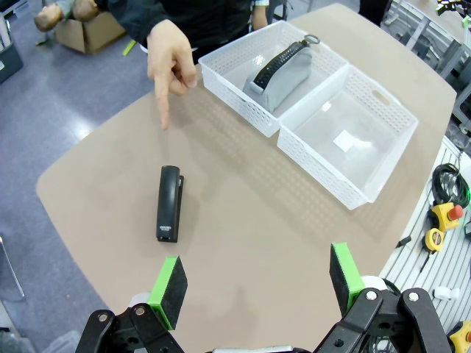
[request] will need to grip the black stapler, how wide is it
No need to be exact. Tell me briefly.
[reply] I'd say 0.04 m.
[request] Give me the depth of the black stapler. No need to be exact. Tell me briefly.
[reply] It's 0.40 m away.
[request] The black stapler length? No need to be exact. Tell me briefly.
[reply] My estimate is 0.12 m.
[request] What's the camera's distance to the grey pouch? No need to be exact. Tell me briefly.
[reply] About 0.52 m.
